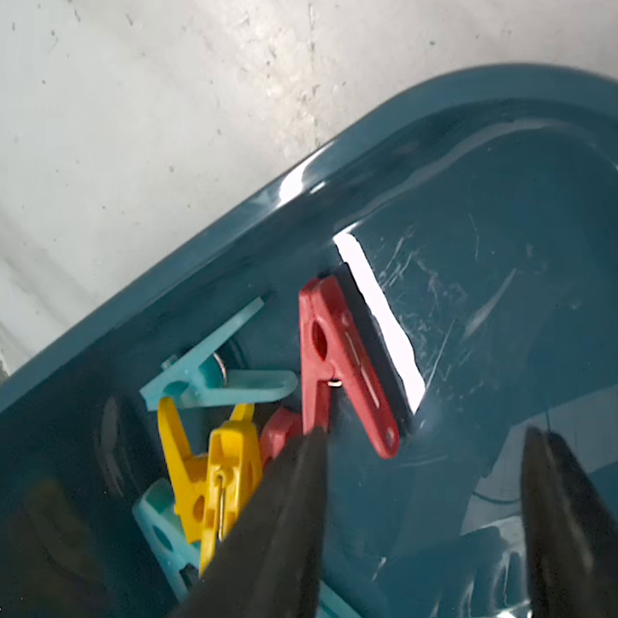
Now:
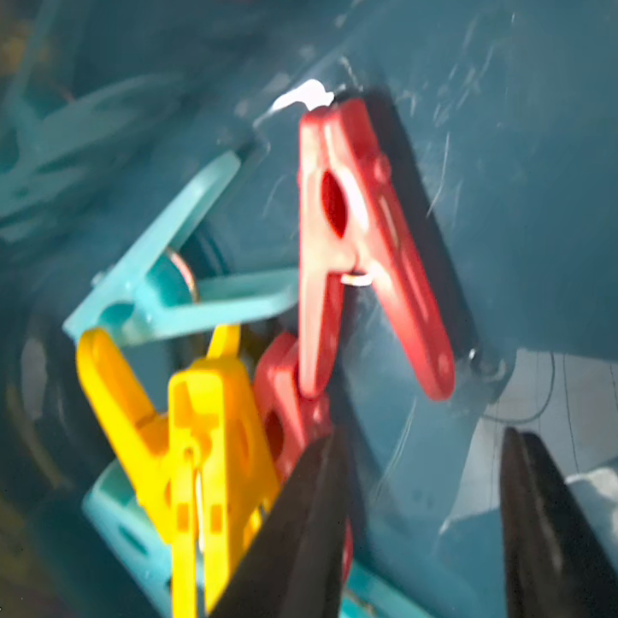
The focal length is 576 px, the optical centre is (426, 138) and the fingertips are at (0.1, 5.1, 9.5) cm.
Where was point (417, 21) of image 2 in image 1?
[368, 237]
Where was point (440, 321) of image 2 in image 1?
[388, 407]
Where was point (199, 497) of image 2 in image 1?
[221, 506]
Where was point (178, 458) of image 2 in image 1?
[210, 481]
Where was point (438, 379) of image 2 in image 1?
[385, 444]
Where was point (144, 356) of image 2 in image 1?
[189, 417]
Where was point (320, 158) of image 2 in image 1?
[310, 313]
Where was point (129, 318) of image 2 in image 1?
[185, 391]
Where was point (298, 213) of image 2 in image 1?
[299, 341]
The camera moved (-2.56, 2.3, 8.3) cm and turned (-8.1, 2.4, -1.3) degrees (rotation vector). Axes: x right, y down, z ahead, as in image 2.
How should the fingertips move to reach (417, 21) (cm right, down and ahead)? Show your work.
In image 1: (368, 237)
Lens distortion: small, but non-square pixels can throw off triangulation
Depth by eye ≈ 10.4 cm
Right of the camera = (x - centre x) · depth / focal length = (417 - 426) · 10.4 / 576 = -0.2 cm
Down from the camera = (y - centre y) · depth / focal length = (21 - 138) · 10.4 / 576 = -2.1 cm
Offset = (right, down, depth) - fingertips = (-0.2, -2.1, 10.4) - (0.1, 5.1, 9.5) = (-0.3, -7.2, 0.9) cm
Between the fingers? no
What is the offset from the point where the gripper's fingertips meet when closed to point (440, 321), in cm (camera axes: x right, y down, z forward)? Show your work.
In image 1: (388, 407)
Lens distortion: small
With the camera's turn undone = (388, 407) rotated by (8.1, -2.4, 1.3) degrees = (361, 313)
Shift in x = 361 - 440 = -79 px
Pixels from centre = 361 - 426 = -65 px
Depth = (focal length · move right - pixels from centre · move ahead) / shift = (576 · (-2.56) - (-65) · 8.3) / (-79) = (-1474.56 - (-539.5)) / (-79) = -935.06 / (-79) = 11.8 cm
Right of the camera ≈ 0.3 cm
Down from the camera ≈ 3.5 cm
Offset = (right, down, depth) - fingertips = (0.3, 3.5, 11.8) - (0.1, 5.1, 9.5) = (0.2, -1.6, 2.3) cm
Between the fingers? no
